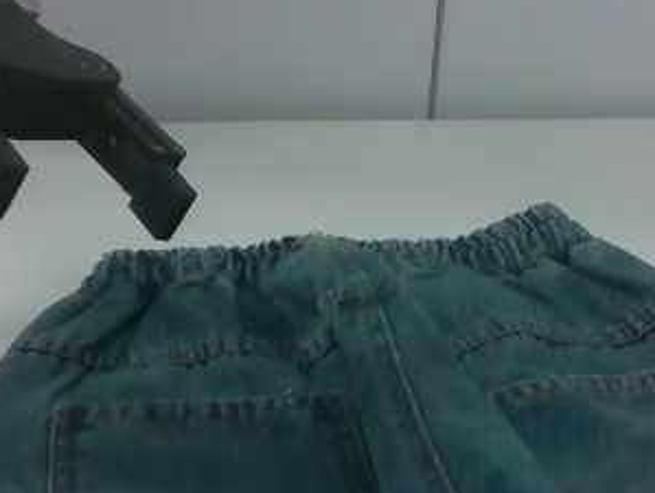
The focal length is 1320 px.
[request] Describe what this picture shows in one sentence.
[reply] A blue denim garment with a gathered elastic waistband lies on a white surface, with part of a dark gripper at the upper left.
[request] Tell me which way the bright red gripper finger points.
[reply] The gripper finger is black, not red; it points down and to the right.
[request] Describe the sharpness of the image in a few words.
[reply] Somewhat soft and low-resolution.
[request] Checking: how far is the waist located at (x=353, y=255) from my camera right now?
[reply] about 58.5 centimeters
